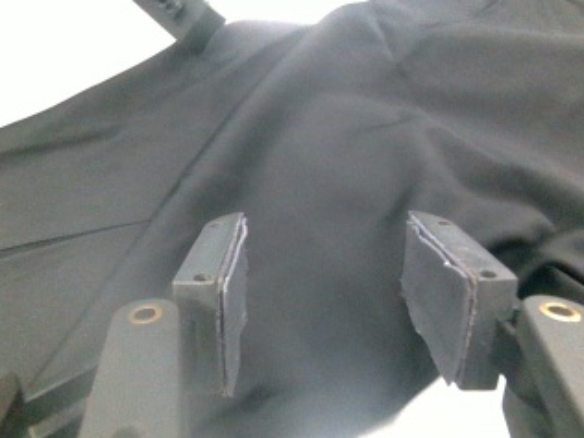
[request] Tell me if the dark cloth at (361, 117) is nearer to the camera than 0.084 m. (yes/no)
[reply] No.
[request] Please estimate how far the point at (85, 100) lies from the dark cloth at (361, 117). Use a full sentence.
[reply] The segment joining the point at (85, 100) and the dark cloth at (361, 117) has a length of 0.133 m.
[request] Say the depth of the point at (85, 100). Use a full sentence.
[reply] Looking through the camera, the point at (85, 100) is about 0.195 m away.
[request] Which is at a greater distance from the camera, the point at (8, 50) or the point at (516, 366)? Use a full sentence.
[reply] Between the point at (8, 50) and the point at (516, 366), the object deeper in the scene is the point at (8, 50).
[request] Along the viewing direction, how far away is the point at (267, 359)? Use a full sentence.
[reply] The camera is separated from the point at (267, 359) by 0.115 m.
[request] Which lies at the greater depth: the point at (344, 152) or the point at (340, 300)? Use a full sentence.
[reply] Of the point at (344, 152) and the point at (340, 300), the more remote from the camera is the point at (344, 152).
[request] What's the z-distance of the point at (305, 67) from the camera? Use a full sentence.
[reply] The point at (305, 67) is at a depth of 0.190 m.
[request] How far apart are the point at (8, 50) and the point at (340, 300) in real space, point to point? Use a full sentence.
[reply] The distance from the point at (8, 50) to the point at (340, 300) is 0.250 m.
